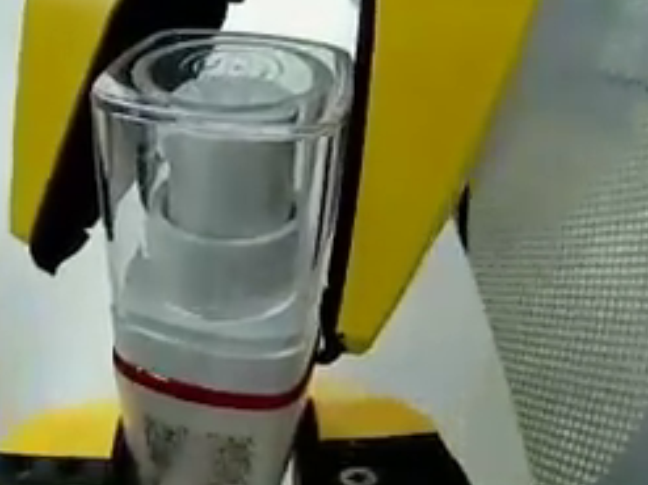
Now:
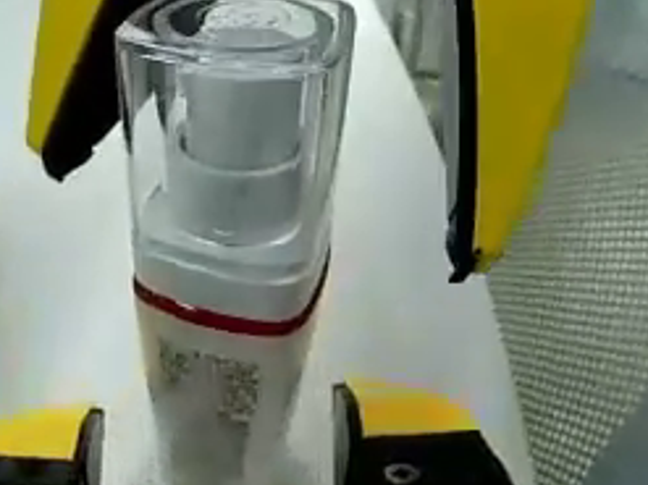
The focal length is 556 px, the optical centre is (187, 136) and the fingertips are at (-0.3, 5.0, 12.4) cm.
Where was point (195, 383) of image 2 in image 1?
[184, 456]
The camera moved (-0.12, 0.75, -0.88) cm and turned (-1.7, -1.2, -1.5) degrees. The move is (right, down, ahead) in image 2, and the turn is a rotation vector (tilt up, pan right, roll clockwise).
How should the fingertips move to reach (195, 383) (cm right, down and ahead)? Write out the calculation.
Match in image 1: (184, 456)
Lens distortion: too large to triangulate
Depth ≈ 9.4 cm
Right of the camera ≈ 0.2 cm
Down from the camera ≈ 4.5 cm
Offset = (right, down, depth) − fingertips = (0.2, 4.5, 9.4) − (-0.3, 5.0, 12.4) = (0.5, -0.5, -3.0) cm
Is that point where the fingertips would close? maybe
